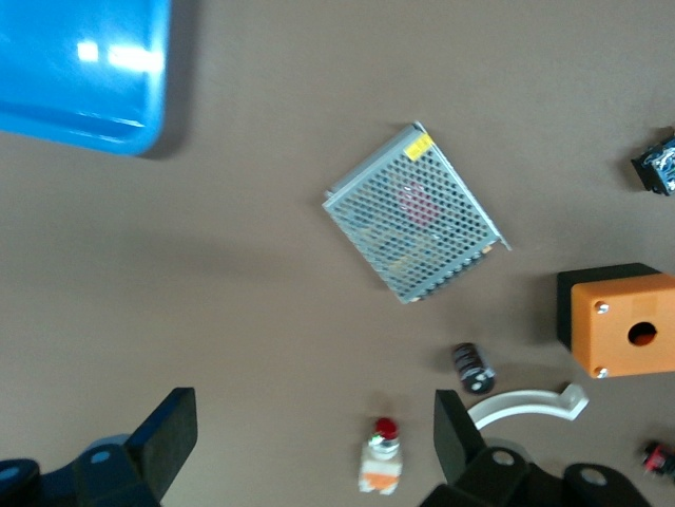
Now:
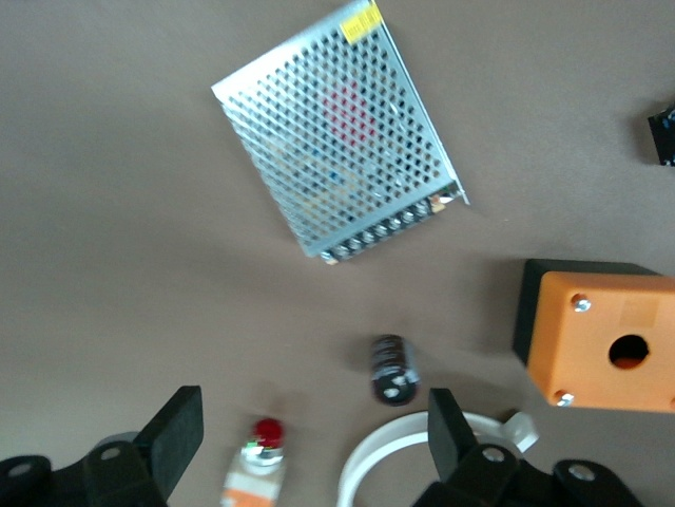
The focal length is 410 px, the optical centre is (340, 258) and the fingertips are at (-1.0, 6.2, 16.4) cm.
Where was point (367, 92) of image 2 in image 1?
[429, 189]
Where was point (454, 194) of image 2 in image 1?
[498, 242]
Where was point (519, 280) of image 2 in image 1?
[554, 289]
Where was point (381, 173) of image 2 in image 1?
[446, 240]
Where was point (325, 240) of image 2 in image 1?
[414, 291]
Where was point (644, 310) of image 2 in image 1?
[648, 304]
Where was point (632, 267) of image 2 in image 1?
[638, 267]
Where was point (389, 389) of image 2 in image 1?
[474, 384]
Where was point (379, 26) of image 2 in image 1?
[431, 147]
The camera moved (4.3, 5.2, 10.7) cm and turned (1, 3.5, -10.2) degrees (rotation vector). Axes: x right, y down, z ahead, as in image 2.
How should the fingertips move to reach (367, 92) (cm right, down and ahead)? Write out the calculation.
Same point in image 1: (429, 189)
Lens distortion: small
Corrected for the turn = (429, 189) rotated by (-1, -3.5, 10.2) degrees = (413, 211)
Disparity in y = 211 - 92 = 119 px
Pixels from centre = 211 - 258 = -47 px
Depth = (focal length * move down - pixels from centre * move ahead) / disparity = (410 * 5.2 - (-47) * 10.7) / 119 = (2132 - (-502.9)) / 119 = 2634.9 / 119 = 22.1 cm
Right of the camera = (x - centre x) * depth / focal length = (367 - 340) * 22.1 / 410 = 1.5 cm
Down from the camera = (y - centre y) * depth / focal length = (92 - 258) * 22.1 / 410 = -8.9 cm
From the fingertips = (right, down, depth) - fingertips = (1.5, -8.9, 22.1) - (-1.0, 6.2, 16.4) = (2.5, -15.1, 5.7) cm
Would the fingertips close on that exact spot? no
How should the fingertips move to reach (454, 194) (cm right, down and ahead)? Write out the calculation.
Same point in image 1: (498, 242)
Lens distortion: small
Corrected for the turn = (498, 242) rotated by (-1, -3.5, 10.2) degrees = (470, 275)
Disparity in y = 275 - 194 = 81 px
Pixels from centre = 275 - 258 = 17 px
Depth = (focal length * move down - pixels from centre * move ahead) / disparity = (410 * 5.2 - 17 * 10.7) / 81 = (2132 - 181.9) / 81 = 1950.1 / 81 = 24.1 cm
Right of the camera = (x - centre x) * depth / focal length = (454 - 340) * 24.1 / 410 = 6.7 cm
Down from the camera = (y - centre y) * depth / focal length = (194 - 258) * 24.1 / 410 = -3.8 cm
From the fingertips = (right, down, depth) - fingertips = (6.7, -3.8, 24.1) - (-1.0, 6.2, 16.4) = (7.7, -10.0, 7.7) cm
Would the fingertips close on that exact spot? no
